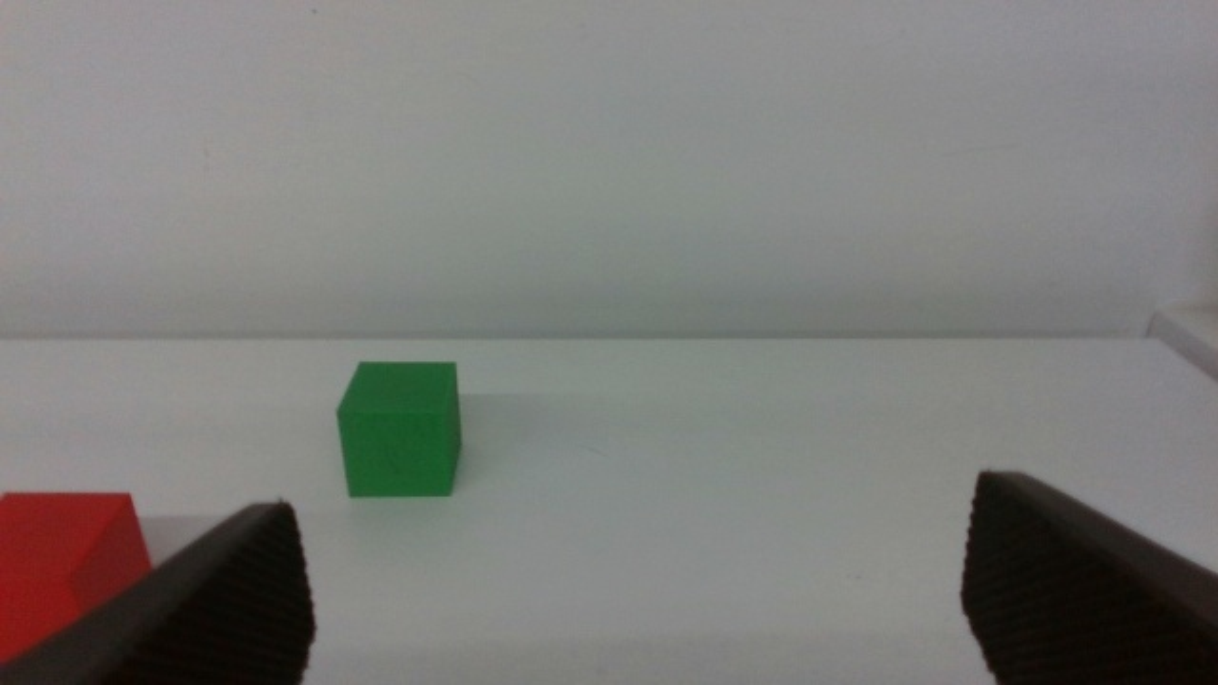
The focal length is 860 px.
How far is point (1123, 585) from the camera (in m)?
0.09
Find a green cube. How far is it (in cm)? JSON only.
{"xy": [400, 415], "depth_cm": 41.3}
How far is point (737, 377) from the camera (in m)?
0.57
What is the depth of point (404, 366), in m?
0.46
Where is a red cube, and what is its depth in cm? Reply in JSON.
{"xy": [73, 552], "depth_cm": 31.4}
